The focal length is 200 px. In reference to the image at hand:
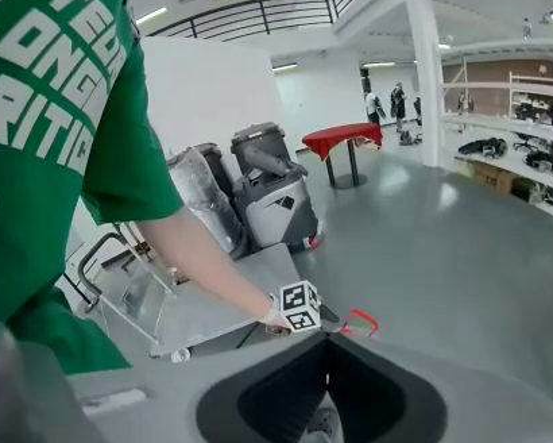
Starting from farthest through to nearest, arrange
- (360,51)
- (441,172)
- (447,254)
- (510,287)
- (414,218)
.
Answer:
(360,51)
(441,172)
(414,218)
(447,254)
(510,287)

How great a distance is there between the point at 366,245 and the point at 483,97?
6992 mm

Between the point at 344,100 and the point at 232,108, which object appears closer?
the point at 232,108

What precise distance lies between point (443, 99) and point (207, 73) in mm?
3012

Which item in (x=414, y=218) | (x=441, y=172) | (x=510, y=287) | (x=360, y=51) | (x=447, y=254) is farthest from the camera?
(x=360, y=51)

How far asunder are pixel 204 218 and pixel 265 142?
3.344ft

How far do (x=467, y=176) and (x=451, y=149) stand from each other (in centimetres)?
44.4

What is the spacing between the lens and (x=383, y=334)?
896mm

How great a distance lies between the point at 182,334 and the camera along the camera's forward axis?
1.187m

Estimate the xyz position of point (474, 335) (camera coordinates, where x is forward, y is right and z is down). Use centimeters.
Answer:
(62.6, 96.0, 57.9)

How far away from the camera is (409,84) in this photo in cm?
553.1

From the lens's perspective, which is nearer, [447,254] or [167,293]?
[447,254]

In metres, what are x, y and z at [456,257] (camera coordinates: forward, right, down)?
(1.060, 1.239, 0.239)

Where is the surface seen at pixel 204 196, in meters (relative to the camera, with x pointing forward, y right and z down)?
(1.567, -0.543, -0.187)

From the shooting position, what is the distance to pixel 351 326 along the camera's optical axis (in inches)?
40.44

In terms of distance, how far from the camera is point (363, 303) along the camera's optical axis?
1.114 metres

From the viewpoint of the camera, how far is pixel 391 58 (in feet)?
15.483

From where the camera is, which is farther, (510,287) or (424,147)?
(424,147)

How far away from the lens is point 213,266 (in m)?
0.422

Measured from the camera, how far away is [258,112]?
2663 millimetres

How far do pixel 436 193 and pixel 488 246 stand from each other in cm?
95.8

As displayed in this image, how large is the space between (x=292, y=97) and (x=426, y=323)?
5.348 metres

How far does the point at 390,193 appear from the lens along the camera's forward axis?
2.109 meters
